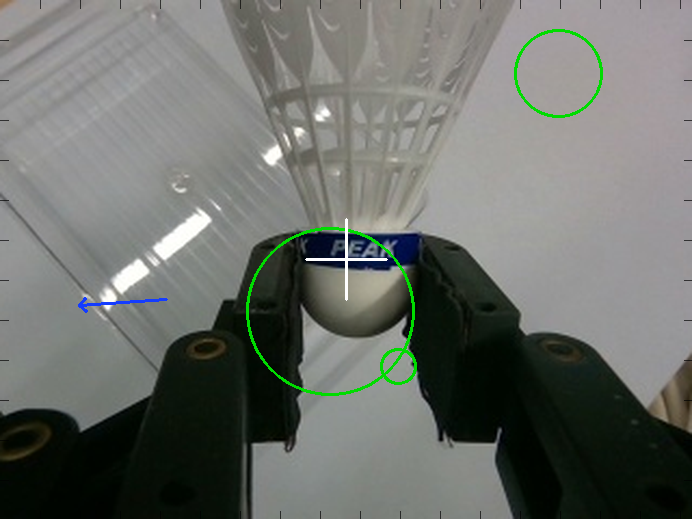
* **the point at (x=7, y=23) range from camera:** 31.1 cm
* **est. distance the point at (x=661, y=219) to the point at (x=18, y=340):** 43.4 cm
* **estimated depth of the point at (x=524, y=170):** 34.2 cm
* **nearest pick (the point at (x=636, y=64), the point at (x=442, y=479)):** The point at (x=442, y=479)
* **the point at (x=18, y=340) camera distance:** 26.6 cm
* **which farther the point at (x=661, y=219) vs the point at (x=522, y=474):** The point at (x=661, y=219)
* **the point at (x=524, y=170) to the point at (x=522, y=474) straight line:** 30.6 cm
